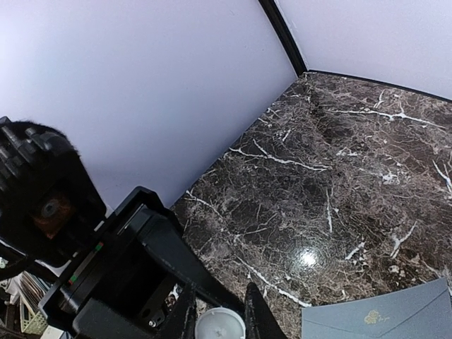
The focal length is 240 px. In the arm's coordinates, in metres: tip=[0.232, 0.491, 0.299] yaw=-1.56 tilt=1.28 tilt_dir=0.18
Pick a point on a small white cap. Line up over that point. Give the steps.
Small white cap: pixel (220, 323)
Where the gripper would land: (322, 331)
Offset right in the image ≈ 0.000 m
Offset up in the image ≈ -0.013 m, after correcting for the viewing angle (in raw pixels, the point is above the landing spot)
Image right, in the arm's axes = (cos(yaw), sin(yaw)) = (cos(-1.56), sin(-1.56)) = (0.011, -1.000)
Image up, in the arm's axes = (-sin(yaw), cos(yaw)) = (1.000, 0.011)
Move = offset right × image right + offset up × image up = 0.000 × (0.011, -1.000) + (-0.013) × (1.000, 0.011) = (-0.013, 0.000) m
Target = tip + move = (0.232, 0.491) + (-0.013, 0.000) = (0.219, 0.491) m
Distance to move = √((-0.013)² + 0.000²) = 0.013 m
Already lined up (within 0.02 m)? 0.013 < 0.02, so yes
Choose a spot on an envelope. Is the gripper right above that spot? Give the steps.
Envelope: pixel (399, 320)
Where the gripper would land: (322, 331)
Offset right in the image ≈ 0.108 m
Offset up in the image ≈ -0.017 m, after correcting for the viewing angle (in raw pixels, the point is above the landing spot)
Image right, in the arm's axes = (cos(yaw), sin(yaw)) = (cos(-1.56), sin(-1.56)) = (0.011, -1.000)
Image up, in the arm's axes = (-sin(yaw), cos(yaw)) = (1.000, 0.011)
Move = offset right × image right + offset up × image up = 0.108 × (0.011, -1.000) + (-0.017) × (1.000, 0.011) = (-0.016, -0.108) m
Target = tip + move = (0.232, 0.491) + (-0.016, -0.108) = (0.216, 0.383) m
Distance to move = √((-0.016)² + (-0.108)²) = 0.109 m
Lined up (within 0.02 m)? 0.109 ≥ 0.02, so no
